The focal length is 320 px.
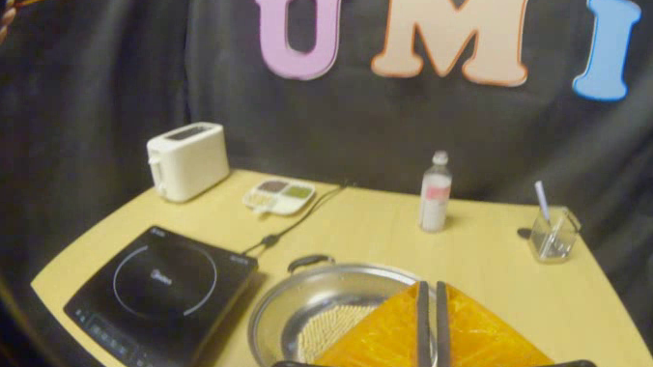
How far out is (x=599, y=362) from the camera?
242 mm

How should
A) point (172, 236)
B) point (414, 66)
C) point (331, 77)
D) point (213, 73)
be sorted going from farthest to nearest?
point (213, 73) → point (331, 77) → point (414, 66) → point (172, 236)

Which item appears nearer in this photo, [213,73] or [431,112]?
[431,112]

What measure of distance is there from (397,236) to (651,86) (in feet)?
2.568

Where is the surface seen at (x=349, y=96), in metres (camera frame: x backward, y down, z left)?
(-0.748, -0.245, -0.049)

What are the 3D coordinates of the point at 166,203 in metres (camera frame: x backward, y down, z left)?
(-0.739, 0.065, 0.429)

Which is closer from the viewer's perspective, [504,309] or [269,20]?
[504,309]

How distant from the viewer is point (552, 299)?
393 mm

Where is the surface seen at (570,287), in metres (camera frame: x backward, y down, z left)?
(-0.405, 0.233, -0.413)

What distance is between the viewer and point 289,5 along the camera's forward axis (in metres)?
0.689

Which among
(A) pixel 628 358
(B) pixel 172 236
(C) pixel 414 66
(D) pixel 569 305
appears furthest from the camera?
(C) pixel 414 66

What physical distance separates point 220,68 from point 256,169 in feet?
1.216

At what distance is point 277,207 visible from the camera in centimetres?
72.0

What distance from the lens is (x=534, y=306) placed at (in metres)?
0.391

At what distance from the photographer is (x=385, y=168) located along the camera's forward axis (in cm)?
80.8

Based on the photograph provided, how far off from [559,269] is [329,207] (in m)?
0.537

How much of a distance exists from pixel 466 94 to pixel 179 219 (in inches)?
29.67

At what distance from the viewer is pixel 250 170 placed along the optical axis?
99.6 centimetres

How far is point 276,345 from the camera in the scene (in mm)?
366

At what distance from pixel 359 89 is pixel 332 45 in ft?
0.471

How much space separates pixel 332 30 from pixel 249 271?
2.039 feet

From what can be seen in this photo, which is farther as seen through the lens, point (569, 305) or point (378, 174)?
point (378, 174)

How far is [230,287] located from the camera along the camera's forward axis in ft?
1.438
